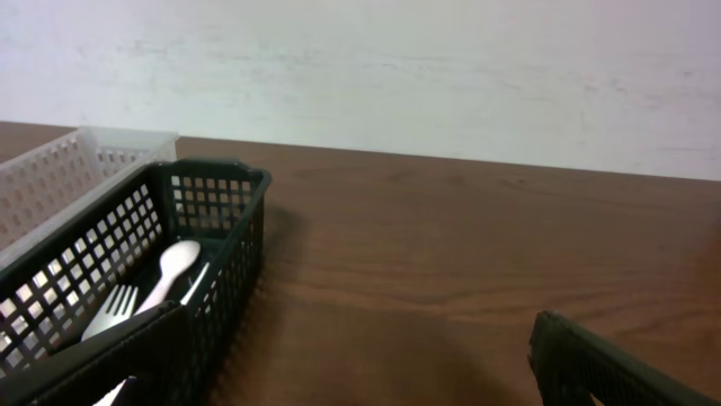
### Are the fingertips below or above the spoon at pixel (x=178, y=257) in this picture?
below

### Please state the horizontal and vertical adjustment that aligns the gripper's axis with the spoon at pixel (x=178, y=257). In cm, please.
left by 17.4 centimetres / down by 12.4 centimetres

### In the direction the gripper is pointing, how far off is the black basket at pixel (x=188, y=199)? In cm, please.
26.6 centimetres

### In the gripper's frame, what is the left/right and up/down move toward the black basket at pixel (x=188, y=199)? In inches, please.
left by 6.8 inches / down by 3.2 inches

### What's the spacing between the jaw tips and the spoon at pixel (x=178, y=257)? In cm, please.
31.0 centimetres

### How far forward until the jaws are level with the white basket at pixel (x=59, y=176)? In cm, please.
28.0 centimetres

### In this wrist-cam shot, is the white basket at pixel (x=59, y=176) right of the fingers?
no

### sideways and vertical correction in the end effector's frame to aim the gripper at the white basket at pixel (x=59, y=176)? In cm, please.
left by 31.3 centimetres / down by 6.2 centimetres

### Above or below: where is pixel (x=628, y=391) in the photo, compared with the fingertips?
below

